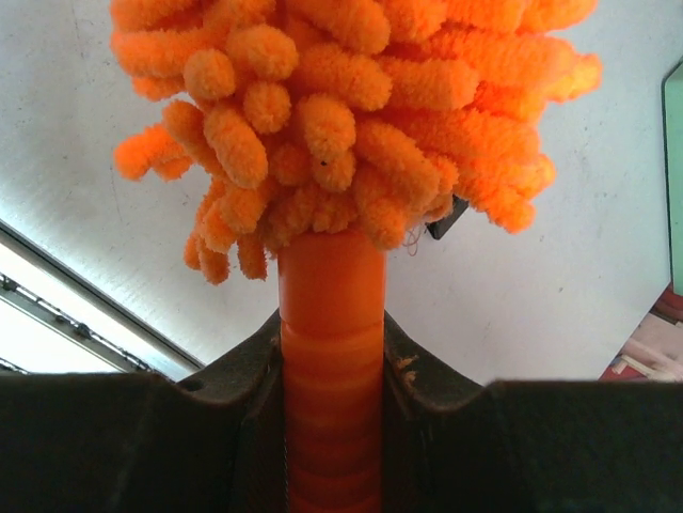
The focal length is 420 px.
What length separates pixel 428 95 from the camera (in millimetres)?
68

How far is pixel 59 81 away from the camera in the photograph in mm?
161

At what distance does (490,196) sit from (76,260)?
0.177m

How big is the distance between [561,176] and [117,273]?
342 mm

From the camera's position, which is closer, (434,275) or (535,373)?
(434,275)

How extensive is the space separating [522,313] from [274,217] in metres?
0.362

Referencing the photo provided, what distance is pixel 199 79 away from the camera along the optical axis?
2.66 inches

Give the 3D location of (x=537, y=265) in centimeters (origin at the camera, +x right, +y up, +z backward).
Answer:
(17.7, -0.4, -37.8)

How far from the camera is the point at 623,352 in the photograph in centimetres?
56.2

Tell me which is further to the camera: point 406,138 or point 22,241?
point 22,241

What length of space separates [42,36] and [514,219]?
0.178m

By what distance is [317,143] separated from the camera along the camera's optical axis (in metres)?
0.069

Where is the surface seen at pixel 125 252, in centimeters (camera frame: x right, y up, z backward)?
(-9.8, 0.4, -19.2)

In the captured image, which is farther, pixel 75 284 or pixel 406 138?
pixel 75 284

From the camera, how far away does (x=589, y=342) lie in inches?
19.20

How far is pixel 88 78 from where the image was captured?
0.166m

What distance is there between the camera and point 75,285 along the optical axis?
185mm

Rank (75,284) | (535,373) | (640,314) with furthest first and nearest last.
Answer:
(640,314), (535,373), (75,284)

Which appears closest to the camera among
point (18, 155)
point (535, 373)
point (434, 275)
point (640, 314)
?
point (18, 155)

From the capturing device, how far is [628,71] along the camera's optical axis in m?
0.361

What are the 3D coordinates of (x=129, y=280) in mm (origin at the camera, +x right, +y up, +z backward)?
(-99, -9, -197)

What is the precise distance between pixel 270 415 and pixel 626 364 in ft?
2.104

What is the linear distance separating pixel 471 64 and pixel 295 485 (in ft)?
0.323
